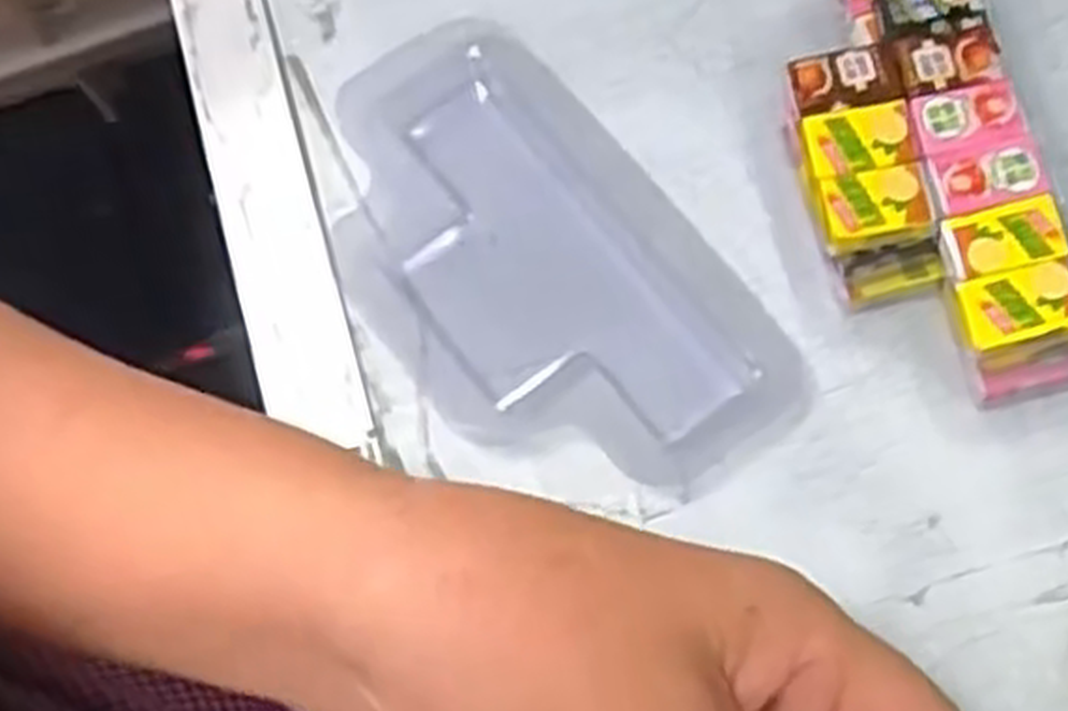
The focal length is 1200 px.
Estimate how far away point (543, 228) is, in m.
0.295
